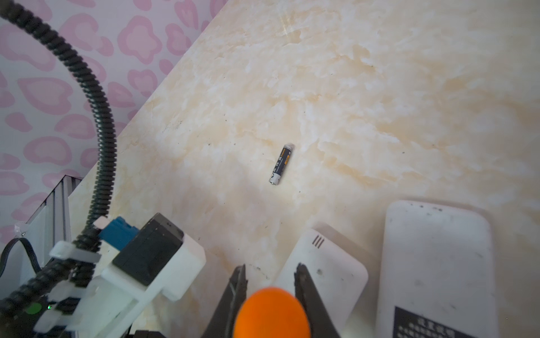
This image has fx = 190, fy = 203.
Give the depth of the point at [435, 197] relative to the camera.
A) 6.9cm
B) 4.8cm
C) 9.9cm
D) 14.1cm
D) 14.1cm
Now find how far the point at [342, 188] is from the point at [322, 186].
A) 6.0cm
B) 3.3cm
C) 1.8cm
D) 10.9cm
C) 1.8cm
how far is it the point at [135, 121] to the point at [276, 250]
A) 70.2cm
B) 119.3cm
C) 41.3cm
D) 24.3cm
C) 41.3cm
